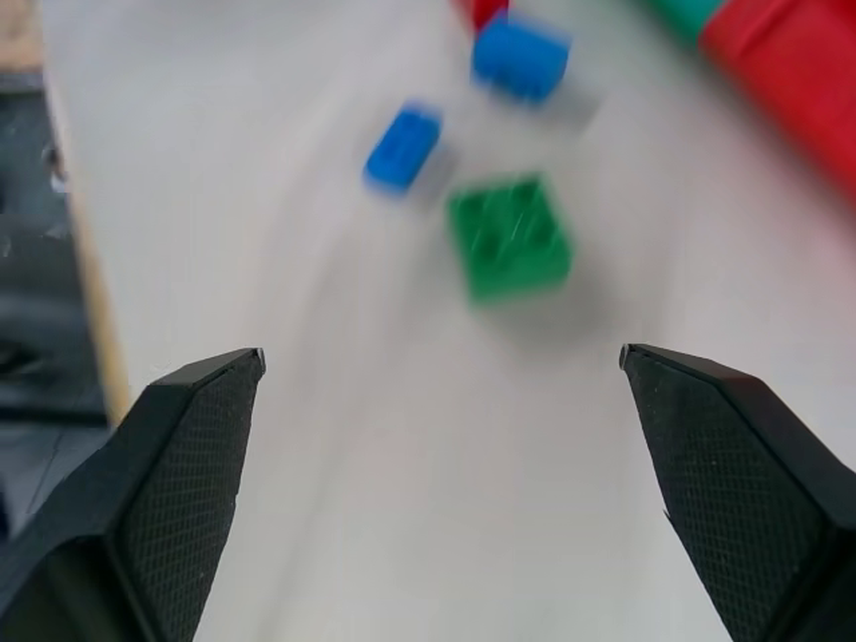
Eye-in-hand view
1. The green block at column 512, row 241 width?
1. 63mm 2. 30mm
2
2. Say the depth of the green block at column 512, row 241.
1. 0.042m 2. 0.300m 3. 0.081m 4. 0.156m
4
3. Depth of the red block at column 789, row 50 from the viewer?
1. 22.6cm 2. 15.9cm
2
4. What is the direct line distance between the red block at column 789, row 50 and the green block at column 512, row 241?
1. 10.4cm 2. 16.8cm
1
